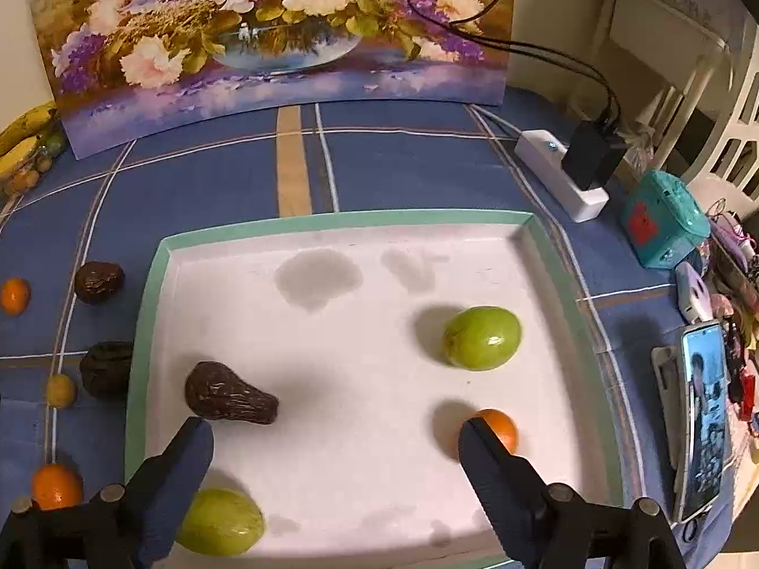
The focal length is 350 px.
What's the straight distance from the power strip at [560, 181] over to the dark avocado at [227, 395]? roughly 13.8 in
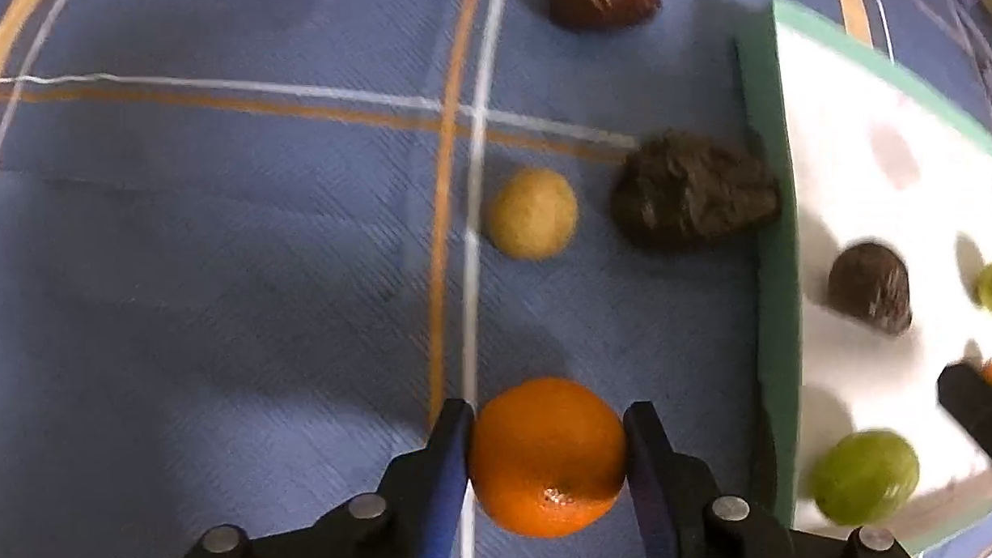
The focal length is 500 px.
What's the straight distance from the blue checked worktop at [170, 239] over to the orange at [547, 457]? roughly 4.9 in
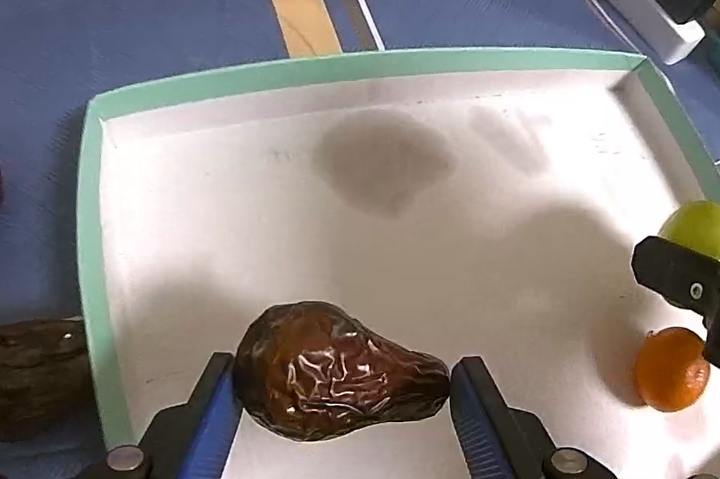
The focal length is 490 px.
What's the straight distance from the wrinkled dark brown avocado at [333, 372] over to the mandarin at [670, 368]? roughly 5.7 in
